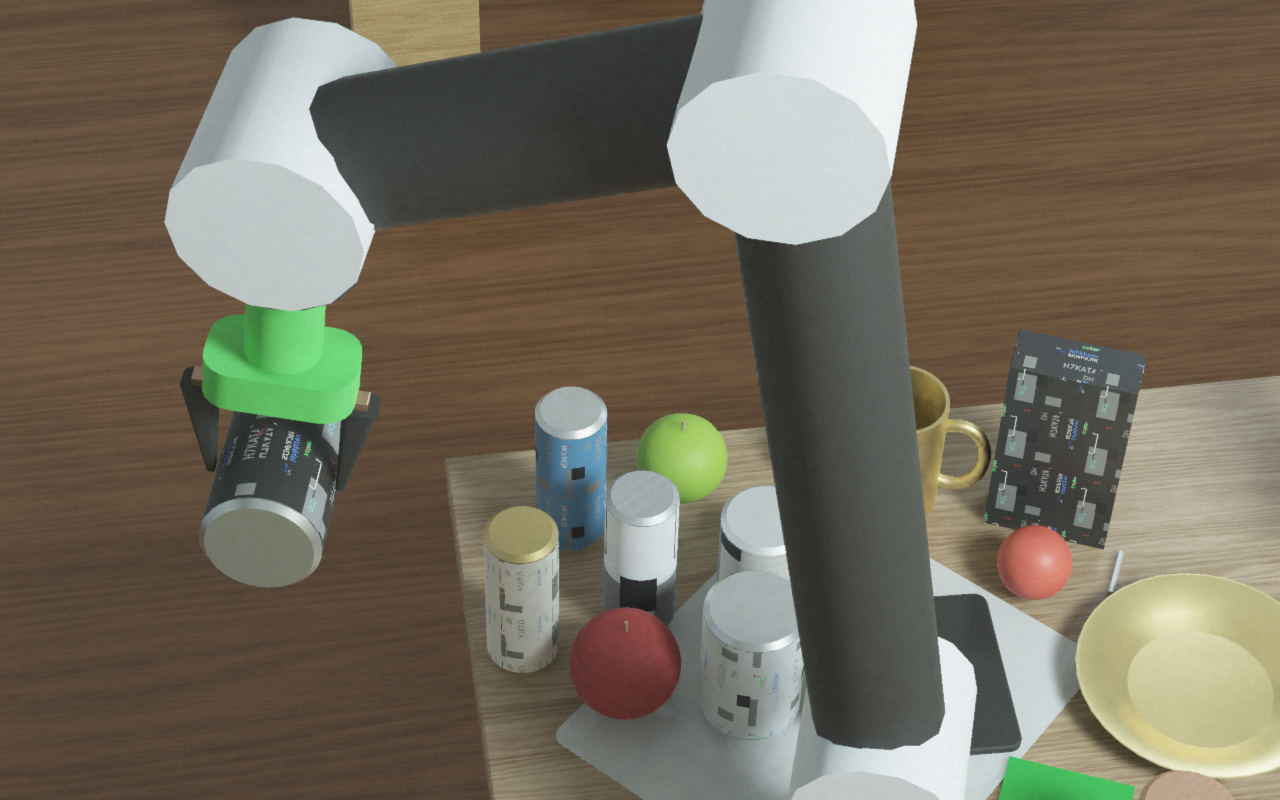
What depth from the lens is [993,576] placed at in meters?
2.057

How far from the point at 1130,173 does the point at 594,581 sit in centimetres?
146.1

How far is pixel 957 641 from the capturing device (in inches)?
78.79

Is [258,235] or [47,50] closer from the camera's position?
[258,235]

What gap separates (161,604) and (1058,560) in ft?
3.745

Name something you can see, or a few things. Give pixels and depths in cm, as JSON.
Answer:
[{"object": "ball", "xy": [1034, 562], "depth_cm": 200.1}]

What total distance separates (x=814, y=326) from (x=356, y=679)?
142.4 centimetres

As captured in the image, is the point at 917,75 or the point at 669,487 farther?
the point at 917,75

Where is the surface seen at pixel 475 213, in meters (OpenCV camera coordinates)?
(-0.087, -0.099, 1.430)

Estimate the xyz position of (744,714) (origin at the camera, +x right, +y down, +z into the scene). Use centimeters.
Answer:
(7.4, 22.3, 192.0)

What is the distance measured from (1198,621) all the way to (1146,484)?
0.144 meters

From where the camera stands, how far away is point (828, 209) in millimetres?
1326

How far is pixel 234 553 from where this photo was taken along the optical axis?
160.9cm

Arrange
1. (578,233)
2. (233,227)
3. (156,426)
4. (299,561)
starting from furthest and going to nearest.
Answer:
(578,233) > (156,426) > (299,561) > (233,227)

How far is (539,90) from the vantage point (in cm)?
136.7

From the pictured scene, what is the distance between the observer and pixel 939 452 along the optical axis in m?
2.048

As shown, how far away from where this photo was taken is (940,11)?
11.502 feet

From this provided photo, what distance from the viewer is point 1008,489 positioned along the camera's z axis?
2.058 m
